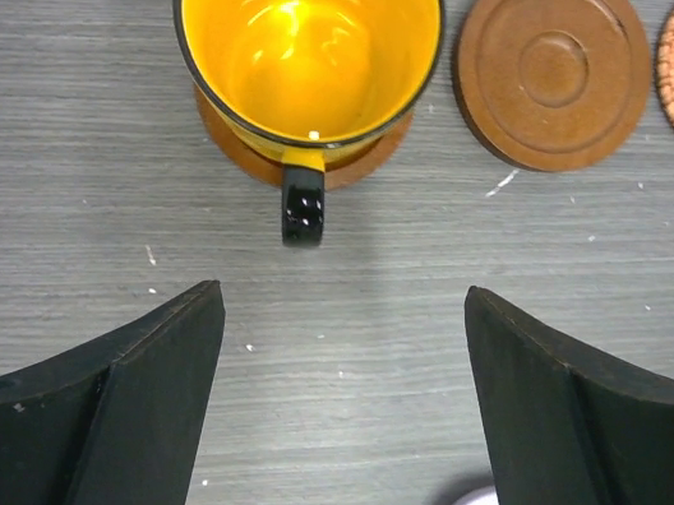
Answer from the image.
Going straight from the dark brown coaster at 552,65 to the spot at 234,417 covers 0.248 m.
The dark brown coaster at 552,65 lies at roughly 0.259 m from the camera.
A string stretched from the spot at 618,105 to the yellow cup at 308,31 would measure 0.170 m.
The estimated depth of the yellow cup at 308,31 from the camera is 0.236 m.
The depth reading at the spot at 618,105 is 0.261 m.
